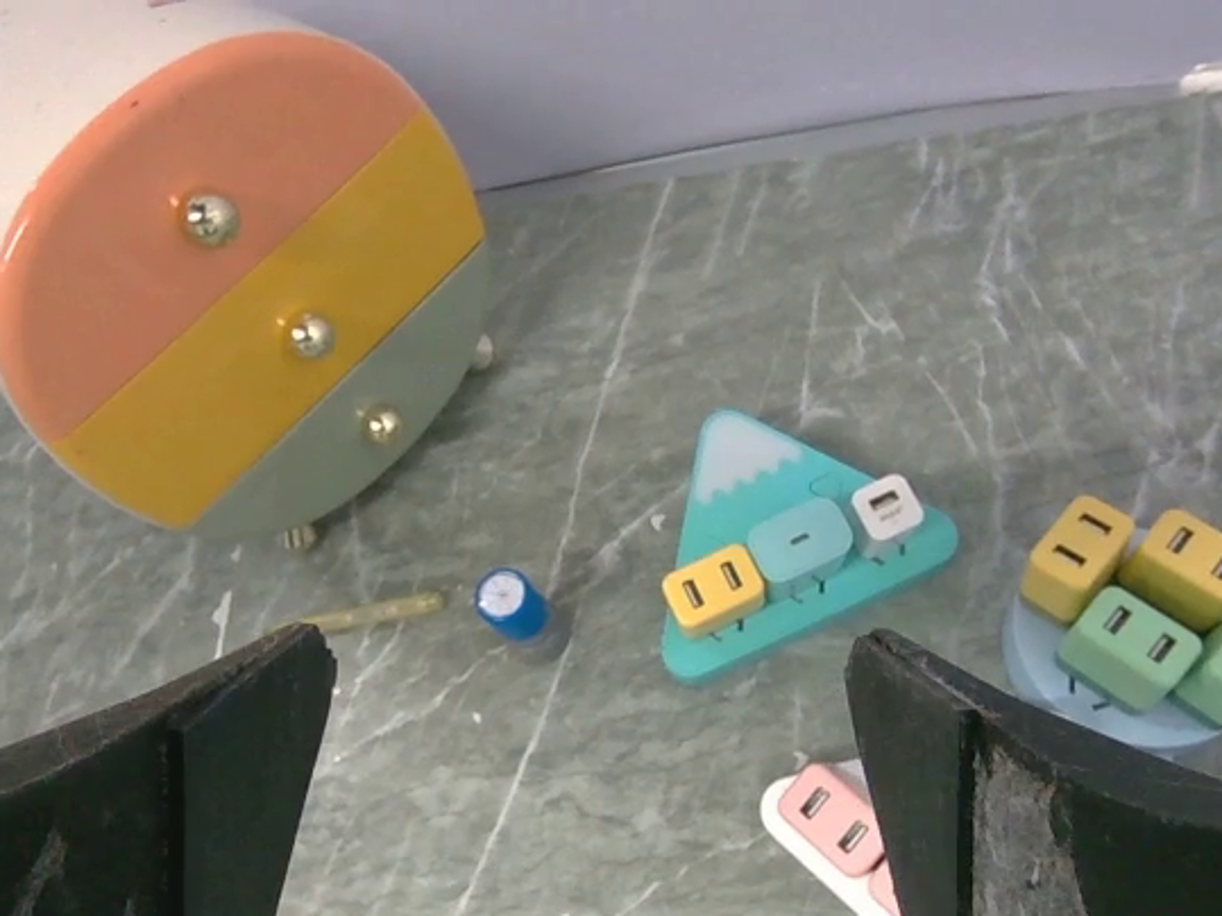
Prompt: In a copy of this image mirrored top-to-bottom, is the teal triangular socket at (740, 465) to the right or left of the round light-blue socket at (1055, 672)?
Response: left

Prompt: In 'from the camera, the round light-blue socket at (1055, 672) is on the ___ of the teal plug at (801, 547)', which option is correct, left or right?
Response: right

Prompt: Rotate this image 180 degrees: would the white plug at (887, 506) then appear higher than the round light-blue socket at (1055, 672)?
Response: no

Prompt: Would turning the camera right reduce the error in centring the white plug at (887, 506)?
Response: yes

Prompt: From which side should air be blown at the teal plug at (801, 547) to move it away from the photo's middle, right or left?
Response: left

